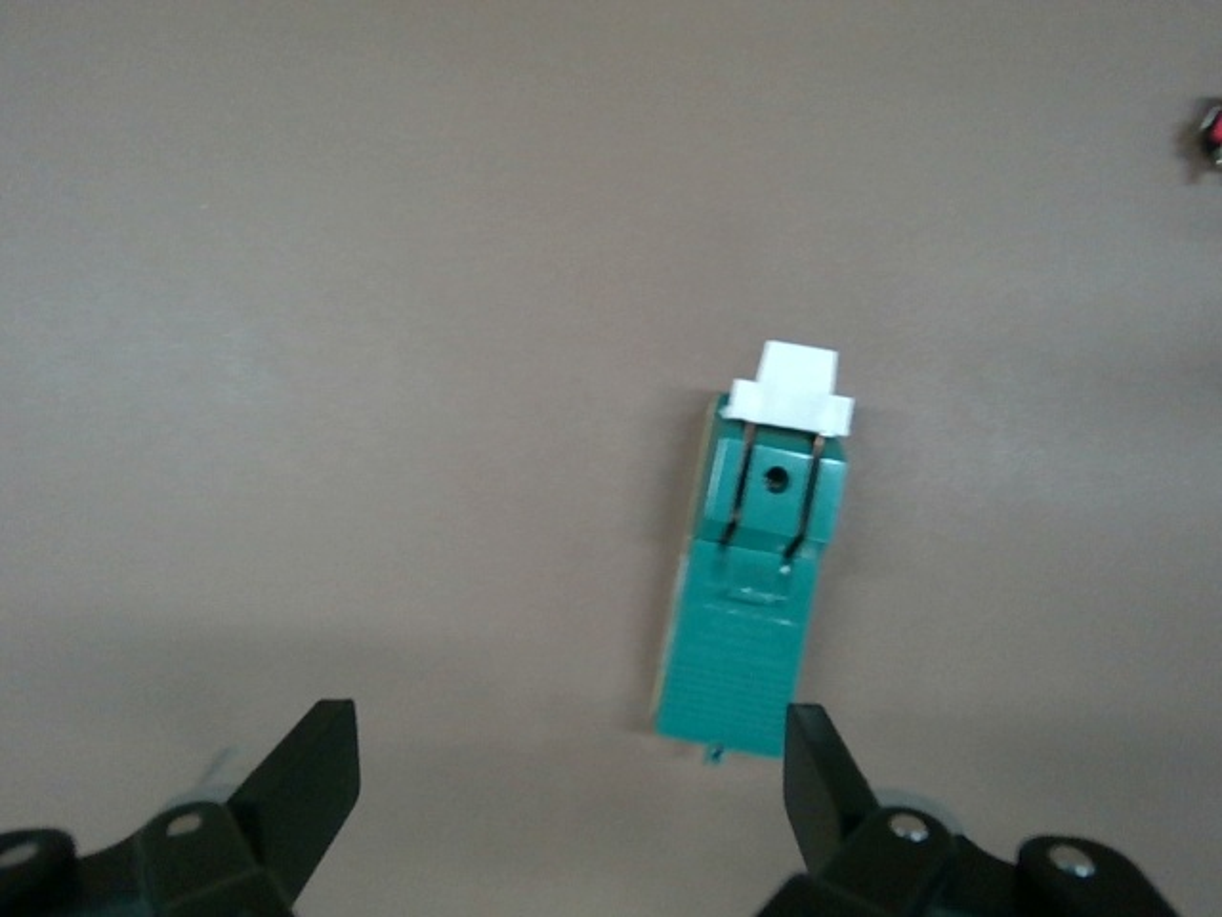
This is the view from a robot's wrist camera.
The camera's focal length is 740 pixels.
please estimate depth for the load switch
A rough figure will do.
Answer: Approximately 244 millimetres.
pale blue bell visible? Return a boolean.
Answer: False
